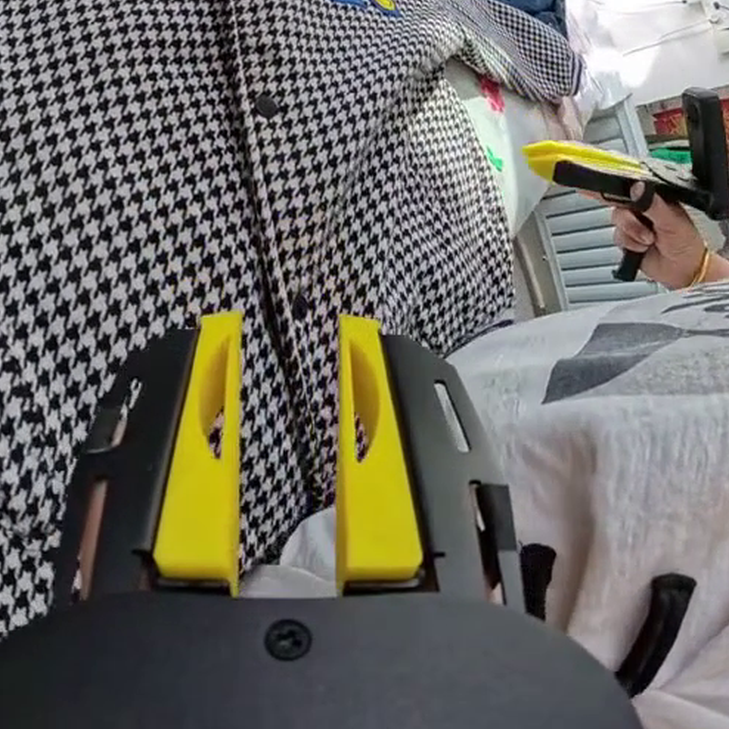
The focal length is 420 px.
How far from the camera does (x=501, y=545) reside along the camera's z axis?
0.239 ft

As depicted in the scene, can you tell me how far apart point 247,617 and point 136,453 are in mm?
41

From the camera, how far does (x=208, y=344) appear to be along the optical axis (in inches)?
4.00

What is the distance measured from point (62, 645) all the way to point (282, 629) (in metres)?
0.03

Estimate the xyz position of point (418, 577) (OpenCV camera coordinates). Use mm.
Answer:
(10, 38, 69)

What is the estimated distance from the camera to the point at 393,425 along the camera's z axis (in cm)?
9.1

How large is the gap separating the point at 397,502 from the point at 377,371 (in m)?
0.04

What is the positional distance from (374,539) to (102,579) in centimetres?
4.7

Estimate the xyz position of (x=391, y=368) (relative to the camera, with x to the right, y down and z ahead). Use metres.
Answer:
(0.007, 0.001, 0.104)

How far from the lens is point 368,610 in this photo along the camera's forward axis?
5.4 centimetres

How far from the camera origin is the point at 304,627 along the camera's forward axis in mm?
52

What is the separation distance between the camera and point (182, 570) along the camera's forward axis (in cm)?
6.1

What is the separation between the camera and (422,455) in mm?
85

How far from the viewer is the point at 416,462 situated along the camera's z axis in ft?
0.28

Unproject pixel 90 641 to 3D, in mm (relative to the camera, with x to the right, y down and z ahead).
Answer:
(-35, 40, 42)

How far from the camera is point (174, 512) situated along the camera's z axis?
6.7 centimetres

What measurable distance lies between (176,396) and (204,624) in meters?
0.05

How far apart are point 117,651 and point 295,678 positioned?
0.080ft
